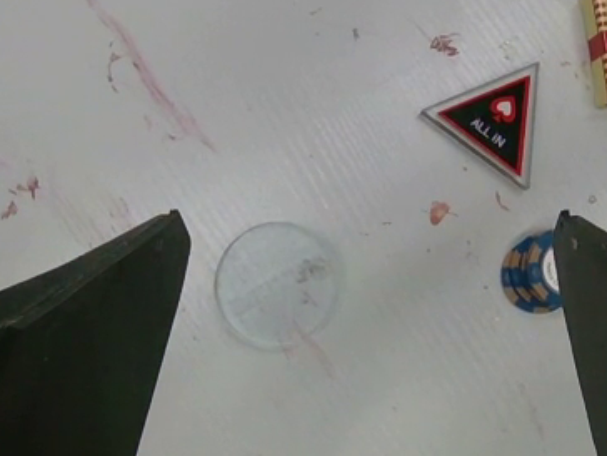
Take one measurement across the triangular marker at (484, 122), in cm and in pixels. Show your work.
Real size ≈ 5.9 cm
Edges: (424, 117), (532, 126)
Apparent size = sqrt((532 - 424)^2 + (126 - 117)^2) = 108 px
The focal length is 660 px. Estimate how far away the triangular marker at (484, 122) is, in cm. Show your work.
Depth = focal length * real size / apparent size = 660 * 5.9 / 108 = 36.1 cm
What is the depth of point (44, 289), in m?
0.099
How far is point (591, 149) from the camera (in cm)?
36.4
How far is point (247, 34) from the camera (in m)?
0.351
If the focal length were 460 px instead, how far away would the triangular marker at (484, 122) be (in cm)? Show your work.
Depth = focal length * real size / apparent size = 460 * 5.9 / 108 = 25.1 cm
